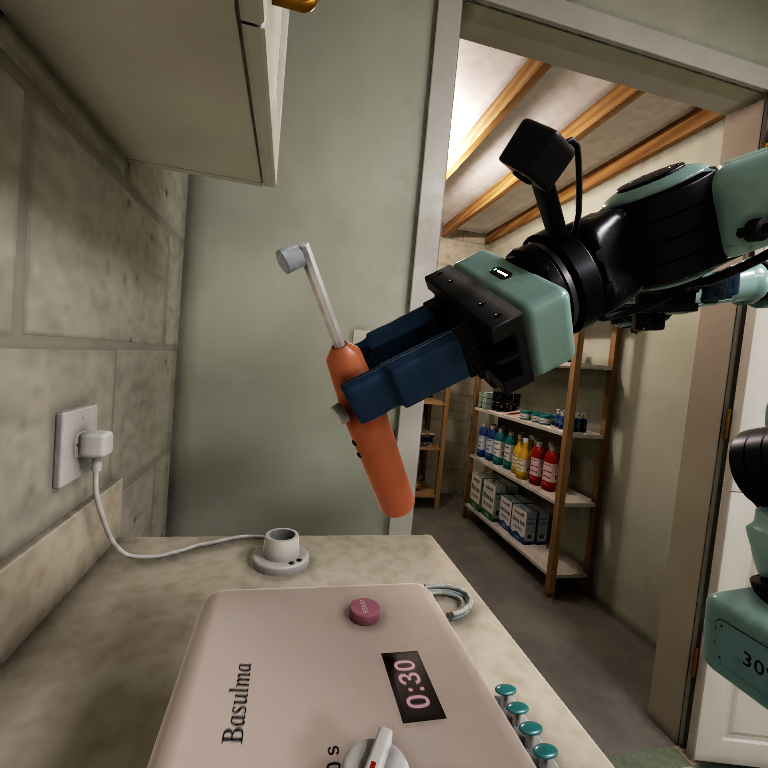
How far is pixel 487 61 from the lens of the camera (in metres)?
1.626

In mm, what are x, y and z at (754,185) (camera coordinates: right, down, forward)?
(197, -106, 222)

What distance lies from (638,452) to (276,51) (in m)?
2.131

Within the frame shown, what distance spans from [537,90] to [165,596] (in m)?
2.164

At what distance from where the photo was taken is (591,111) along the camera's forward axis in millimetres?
1826

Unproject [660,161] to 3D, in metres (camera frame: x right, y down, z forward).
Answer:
(1.325, -1.066, 1.995)

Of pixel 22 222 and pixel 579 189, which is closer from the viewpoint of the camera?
pixel 579 189

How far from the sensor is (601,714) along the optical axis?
1.430 metres

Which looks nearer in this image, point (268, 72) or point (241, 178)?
point (268, 72)

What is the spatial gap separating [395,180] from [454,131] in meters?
1.426

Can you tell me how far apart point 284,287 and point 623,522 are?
6.533ft

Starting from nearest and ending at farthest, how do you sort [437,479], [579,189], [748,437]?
[579,189], [748,437], [437,479]

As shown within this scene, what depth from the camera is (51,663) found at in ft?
1.230

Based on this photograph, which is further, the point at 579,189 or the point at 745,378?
the point at 745,378

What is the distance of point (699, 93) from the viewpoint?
1244 millimetres

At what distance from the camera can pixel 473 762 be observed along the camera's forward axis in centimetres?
18.7

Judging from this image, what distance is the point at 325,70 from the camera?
0.943m

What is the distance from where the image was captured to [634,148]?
6.887ft

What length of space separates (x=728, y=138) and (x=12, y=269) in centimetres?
183.7

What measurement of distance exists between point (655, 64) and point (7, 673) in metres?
1.747

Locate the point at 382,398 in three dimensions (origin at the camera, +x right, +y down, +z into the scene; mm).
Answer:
(-1, 9, 248)

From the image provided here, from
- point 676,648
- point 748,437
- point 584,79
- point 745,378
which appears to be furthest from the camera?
point 584,79

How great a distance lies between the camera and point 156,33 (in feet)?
1.083
